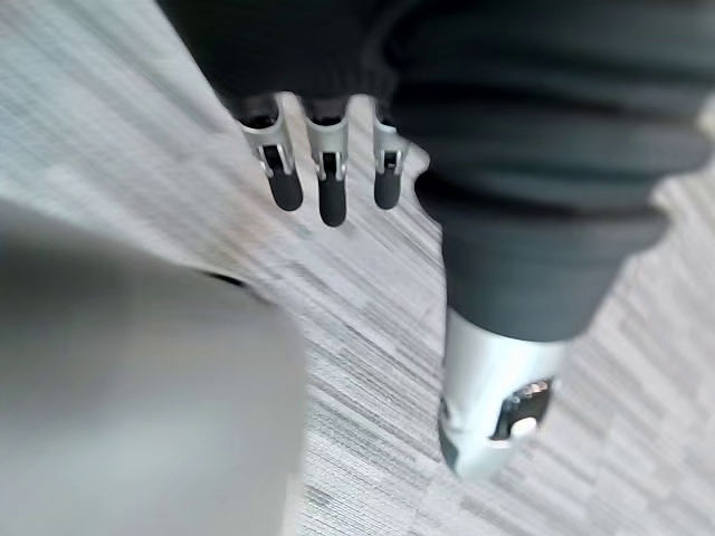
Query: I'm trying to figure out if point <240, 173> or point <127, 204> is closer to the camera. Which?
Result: point <127, 204>
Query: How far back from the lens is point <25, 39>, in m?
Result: approx. 0.452 m
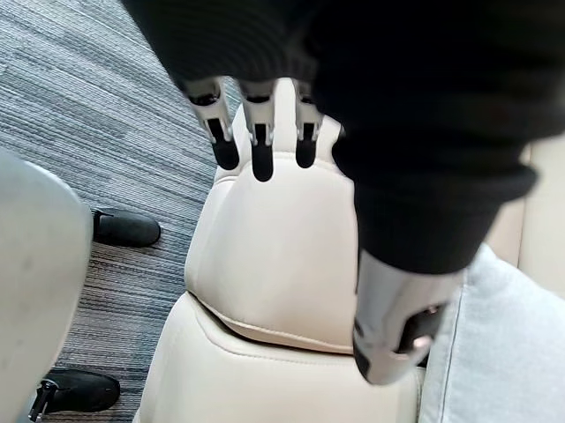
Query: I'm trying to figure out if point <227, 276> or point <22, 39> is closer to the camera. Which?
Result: point <227, 276>
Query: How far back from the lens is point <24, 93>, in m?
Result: approx. 0.468 m
